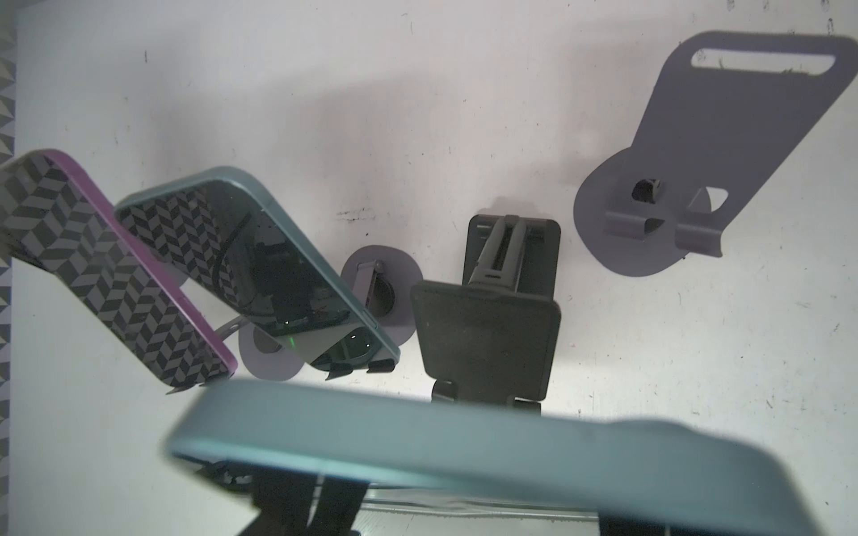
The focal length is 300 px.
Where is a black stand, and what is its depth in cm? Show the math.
Position in the image: (487, 324)
Endpoints: (412, 302), (559, 316)
Span in pixels = sqrt((559 - 412)^2 + (316 - 302)^2) = 148 px
Real span: about 6.4 cm
Distance = focal length * real span / span in pixels = 300 * 6.4 / 148 = 13.0 cm
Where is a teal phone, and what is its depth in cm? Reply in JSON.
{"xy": [210, 220], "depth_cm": 12.3}
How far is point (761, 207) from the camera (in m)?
0.195
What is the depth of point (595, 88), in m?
0.222
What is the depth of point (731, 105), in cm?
11.4
